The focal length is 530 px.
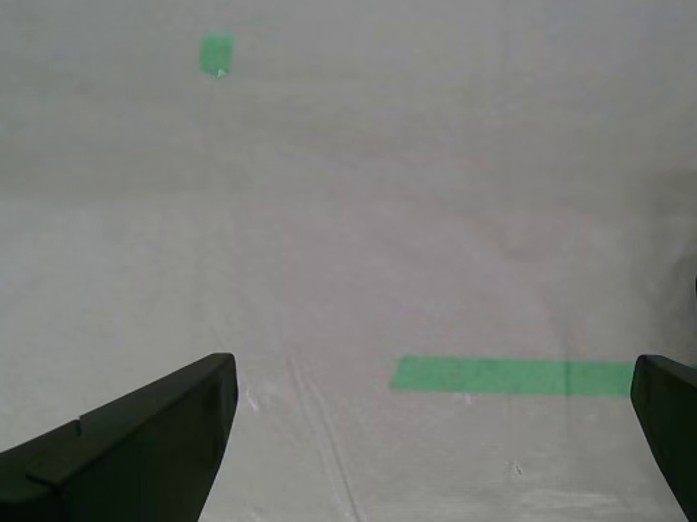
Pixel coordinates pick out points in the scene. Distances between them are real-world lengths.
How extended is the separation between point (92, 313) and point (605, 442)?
289mm

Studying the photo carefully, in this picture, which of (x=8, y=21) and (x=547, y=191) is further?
(x=8, y=21)

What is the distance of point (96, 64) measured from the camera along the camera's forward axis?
0.327 metres

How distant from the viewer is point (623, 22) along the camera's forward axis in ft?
1.039

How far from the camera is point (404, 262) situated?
29.7 centimetres

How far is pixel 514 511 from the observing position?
0.877 feet

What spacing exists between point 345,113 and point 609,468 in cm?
24.7

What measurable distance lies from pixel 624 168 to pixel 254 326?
0.230m

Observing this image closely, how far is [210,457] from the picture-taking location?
0.094 meters

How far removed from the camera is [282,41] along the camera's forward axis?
1.069ft

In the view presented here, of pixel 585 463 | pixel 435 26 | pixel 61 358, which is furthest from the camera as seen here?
pixel 435 26

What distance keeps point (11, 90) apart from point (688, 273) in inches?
15.93

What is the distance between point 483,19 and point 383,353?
0.208 metres

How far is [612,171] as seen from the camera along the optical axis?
30.1cm

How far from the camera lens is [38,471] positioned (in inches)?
2.40

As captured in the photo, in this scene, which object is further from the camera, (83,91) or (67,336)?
(83,91)

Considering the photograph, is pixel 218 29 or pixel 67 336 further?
pixel 218 29

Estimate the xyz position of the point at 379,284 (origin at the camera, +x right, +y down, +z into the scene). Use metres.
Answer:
(0.017, 0.013, 0.296)

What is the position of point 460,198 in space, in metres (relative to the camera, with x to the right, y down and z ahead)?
(0.064, -0.035, 0.303)

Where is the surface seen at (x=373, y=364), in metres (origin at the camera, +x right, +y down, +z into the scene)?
(0.014, 0.056, 0.287)

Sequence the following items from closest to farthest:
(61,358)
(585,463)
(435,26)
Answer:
1. (585,463)
2. (61,358)
3. (435,26)

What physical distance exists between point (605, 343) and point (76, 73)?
342mm

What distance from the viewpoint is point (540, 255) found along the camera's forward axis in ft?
0.965
